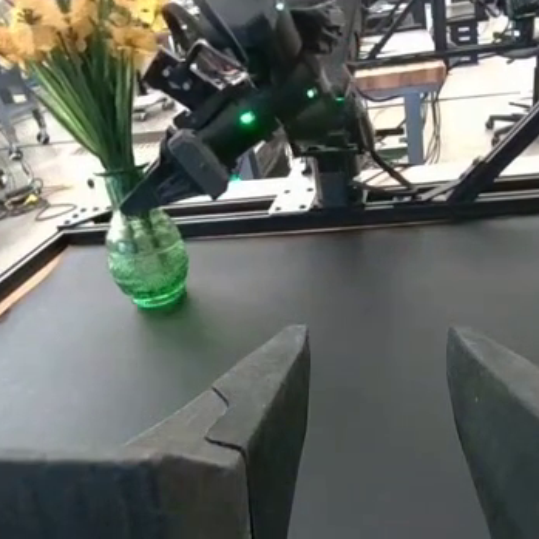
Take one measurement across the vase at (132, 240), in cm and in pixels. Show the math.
Physical span ≈ 6.3 cm
Edge pixels: (105, 242), (179, 237)
Span in pixels = sqrt((179 - 105)^2 + (242 - 237)^2) = 74 px
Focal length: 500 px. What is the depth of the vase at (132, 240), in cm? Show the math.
Distance = focal length * physical span / span in pixels = 500 * 6.3 / 74 = 42.6 cm
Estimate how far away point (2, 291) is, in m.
0.545
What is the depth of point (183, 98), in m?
0.402
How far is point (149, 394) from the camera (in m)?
0.377
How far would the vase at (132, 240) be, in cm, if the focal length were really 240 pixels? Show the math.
Distance = focal length * physical span / span in pixels = 240 * 6.3 / 74 = 20.4 cm
